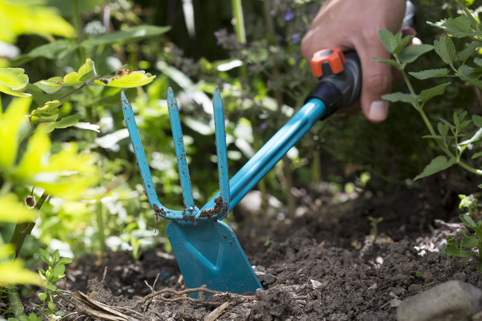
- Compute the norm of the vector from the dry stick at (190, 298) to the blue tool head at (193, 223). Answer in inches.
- 2.4 in
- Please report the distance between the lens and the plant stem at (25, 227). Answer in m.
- 0.366 m
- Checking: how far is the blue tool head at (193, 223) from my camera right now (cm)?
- 38.6 cm
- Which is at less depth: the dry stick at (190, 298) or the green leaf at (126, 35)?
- the dry stick
